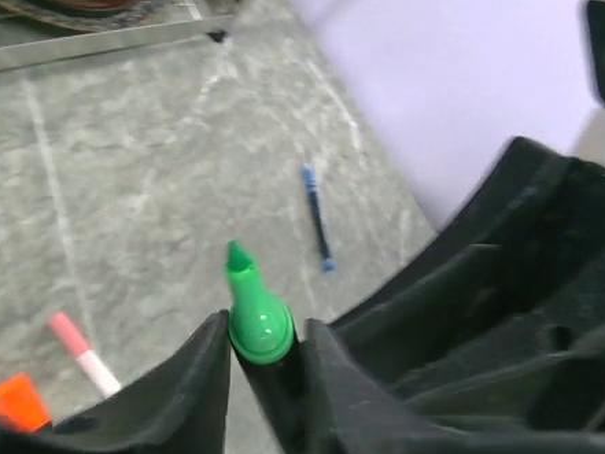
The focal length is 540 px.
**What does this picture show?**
A black gripper with a pointed green piece between its fingers is above a grey surface where a slim blue item, a pink-and-white stick and an orange object lie.

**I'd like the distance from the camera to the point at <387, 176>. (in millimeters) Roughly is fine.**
692 millimetres.

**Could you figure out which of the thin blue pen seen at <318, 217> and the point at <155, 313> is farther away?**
The thin blue pen seen at <318, 217>.

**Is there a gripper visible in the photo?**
Yes, black gripper fingers are visible in the photo.

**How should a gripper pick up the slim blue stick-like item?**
Grip it gently across its middle.

